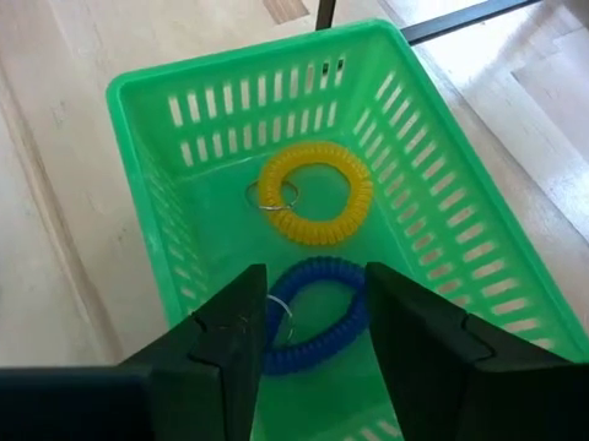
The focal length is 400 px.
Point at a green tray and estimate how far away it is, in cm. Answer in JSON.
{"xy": [448, 221], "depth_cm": 15.3}
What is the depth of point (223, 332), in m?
0.07
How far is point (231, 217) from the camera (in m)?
0.18
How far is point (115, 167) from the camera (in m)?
0.19
